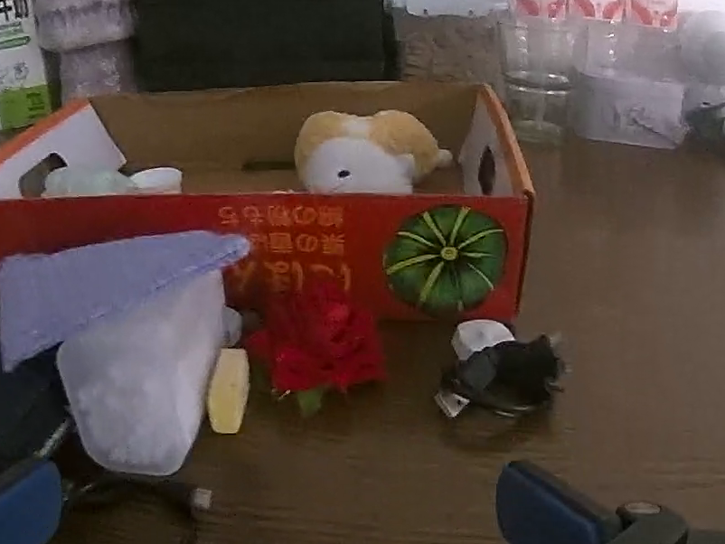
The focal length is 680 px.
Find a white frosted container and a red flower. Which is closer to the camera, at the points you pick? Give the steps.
White frosted container: at (145, 386), depth ≈ 23.7 cm
Red flower: at (321, 345), depth ≈ 28.4 cm
Comparison: 23.7 < 28.4
Closer: white frosted container
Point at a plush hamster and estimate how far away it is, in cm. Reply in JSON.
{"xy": [362, 155], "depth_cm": 41.4}
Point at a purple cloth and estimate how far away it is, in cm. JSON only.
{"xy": [108, 291], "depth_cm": 23.8}
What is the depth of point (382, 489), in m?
0.247
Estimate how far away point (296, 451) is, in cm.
26.9
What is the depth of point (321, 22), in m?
0.610
